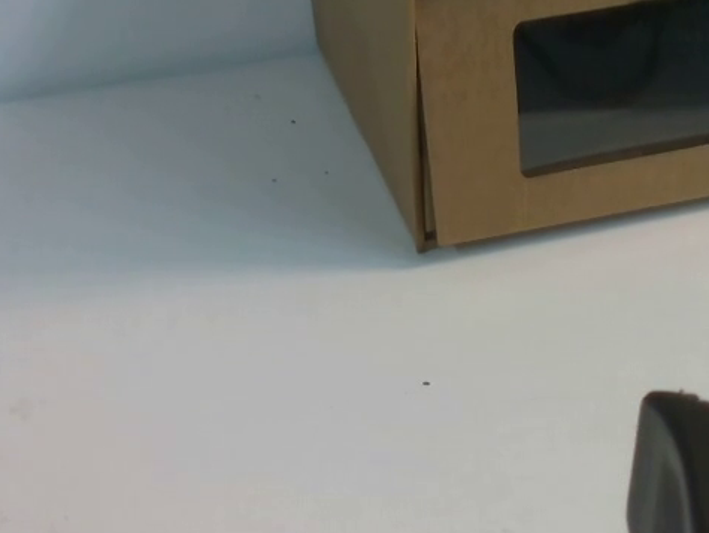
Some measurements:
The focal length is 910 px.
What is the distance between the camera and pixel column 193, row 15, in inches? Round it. 29 in
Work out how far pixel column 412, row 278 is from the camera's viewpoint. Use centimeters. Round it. 46 cm
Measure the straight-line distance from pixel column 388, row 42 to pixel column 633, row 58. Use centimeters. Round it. 12 cm
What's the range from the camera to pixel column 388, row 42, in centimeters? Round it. 45 cm
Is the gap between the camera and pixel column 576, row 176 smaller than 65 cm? Yes
